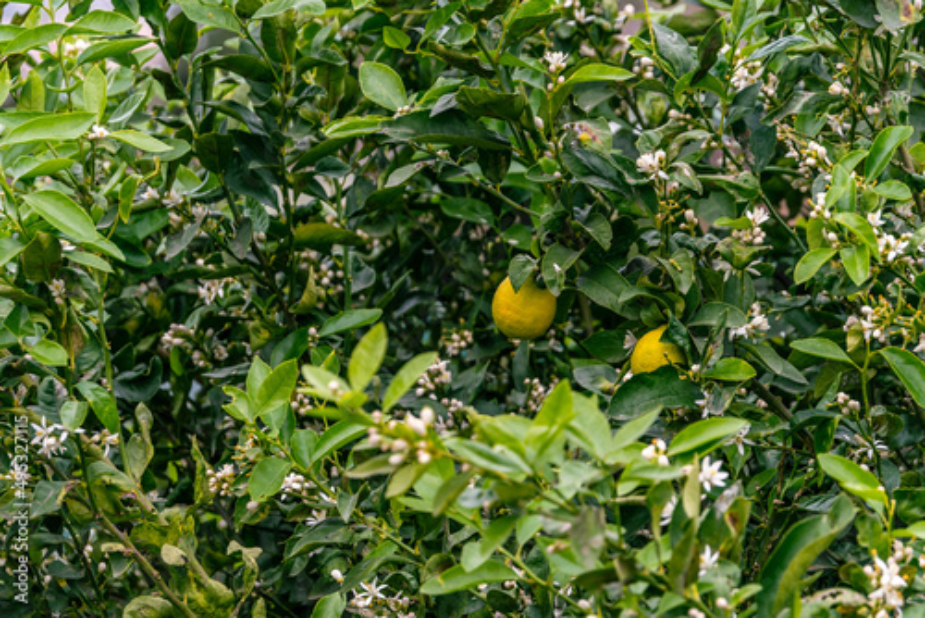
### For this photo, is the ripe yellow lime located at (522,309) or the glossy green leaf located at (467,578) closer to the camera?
glossy green leaf

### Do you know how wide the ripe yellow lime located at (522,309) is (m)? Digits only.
0.058

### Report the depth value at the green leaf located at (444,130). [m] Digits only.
1.243

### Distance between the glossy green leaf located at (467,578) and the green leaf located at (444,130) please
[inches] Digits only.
17.2

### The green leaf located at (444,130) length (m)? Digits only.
0.116

